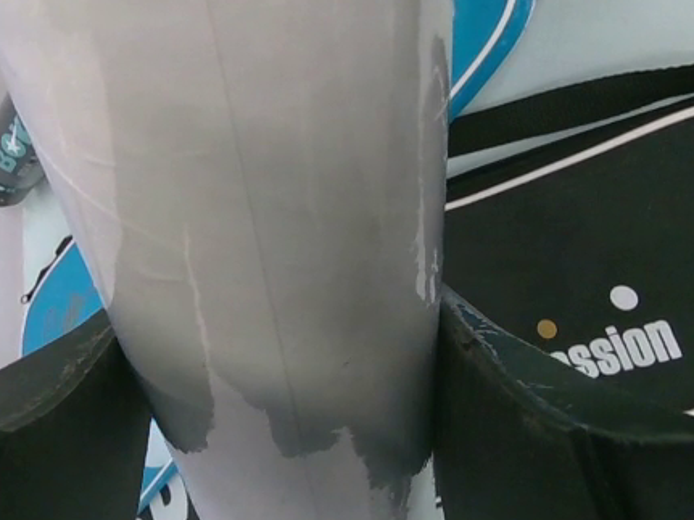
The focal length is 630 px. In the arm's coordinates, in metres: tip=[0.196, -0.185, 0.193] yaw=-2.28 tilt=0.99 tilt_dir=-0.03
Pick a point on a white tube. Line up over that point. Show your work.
White tube: at (213, 4)
Where the gripper would land: (566, 205)
Gap right in the image ~ 0.049 m, ignoring height (the point only appears left of the landing spot because of the viewpoint)
Gap up in the image ~ 0.053 m
Image right, in the arm's axes = (cos(yaw), sin(yaw)) = (cos(-2.28), sin(-2.28)) = (-0.651, -0.759)
Image up, in the arm's axes = (-sin(yaw), cos(yaw)) = (0.759, -0.651)
Move = gap right * image right + gap up * image up = 0.049 * (-0.651, -0.759) + 0.053 * (0.759, -0.651) = (0.008, -0.072) m
Goal = tip + move = (0.196, -0.185) + (0.008, -0.072) = (0.204, -0.257) m
Length of the move = sqrt(0.008**2 + (-0.072)**2) = 0.072 m
Lined up already (within 0.02 m)? 0.072 >= 0.02, so no
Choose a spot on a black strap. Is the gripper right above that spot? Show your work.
Black strap: at (585, 103)
Where the gripper would land: (566, 205)
Gap right in the image ~ 0.001 m
Gap up in the image ~ 0.042 m
Image right, in the arm's axes = (cos(yaw), sin(yaw)) = (cos(-2.28), sin(-2.28)) = (-0.651, -0.759)
Image up, in the arm's axes = (-sin(yaw), cos(yaw)) = (0.759, -0.651)
Move = gap right * image right + gap up * image up = 0.001 * (-0.651, -0.759) + 0.042 * (0.759, -0.651) = (0.031, -0.028) m
Goal = tip + move = (0.196, -0.185) + (0.031, -0.028) = (0.227, -0.213) m
Length of the move = sqrt(0.031**2 + (-0.028)**2) = 0.042 m
Lined up (within 0.02 m)? 0.042 >= 0.02, so no
